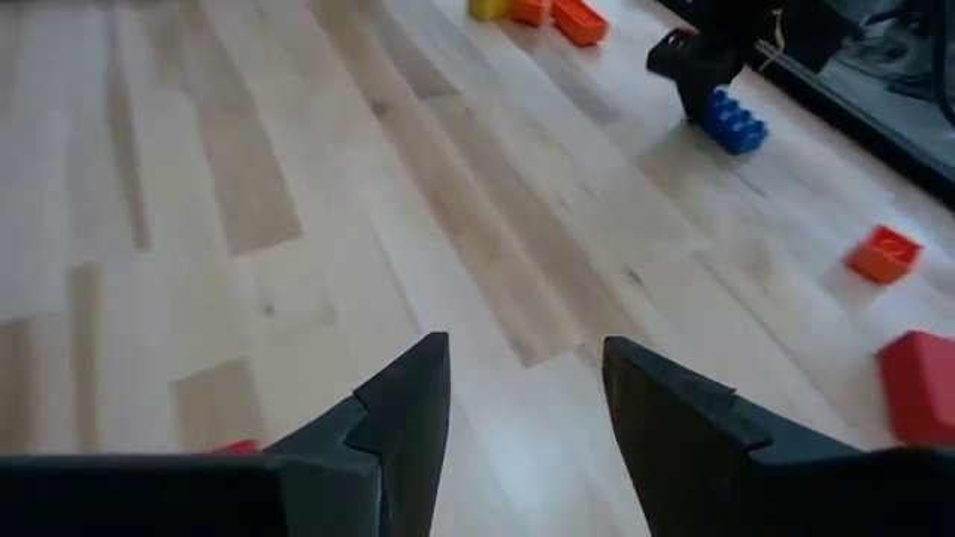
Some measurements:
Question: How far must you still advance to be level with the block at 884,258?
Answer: 22.0 centimetres.

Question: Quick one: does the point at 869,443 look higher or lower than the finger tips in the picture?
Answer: Lower.

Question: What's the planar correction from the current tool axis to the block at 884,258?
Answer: Right by 26.5 centimetres; down by 5.6 centimetres.

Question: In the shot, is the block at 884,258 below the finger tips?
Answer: No.

